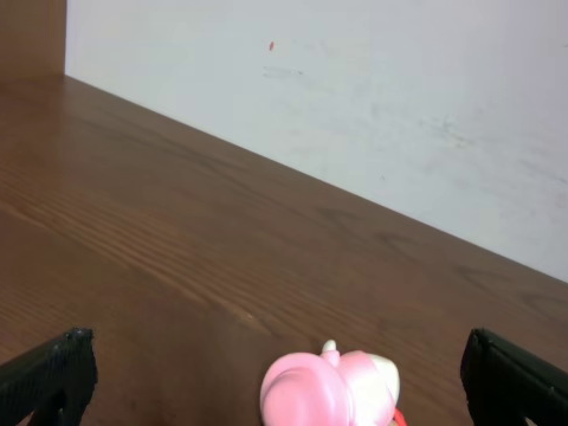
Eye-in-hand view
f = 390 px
Distance from the point at (103, 276) to the point at (554, 180) (centimetres)?
Answer: About 58.9 cm
The point at (481, 278) — depth (centimetres)?
Answer: About 53.1 cm
what depth is the point at (263, 60) at
(Unit: centimetres)
Answer: About 58.6 cm
Measured from the camera, is the point at (346, 199) farther than the point at (77, 238)?
Answer: Yes
What depth would a depth sensor at the camera report for the point at (26, 272) (centimetres)?
Answer: About 30.3 cm
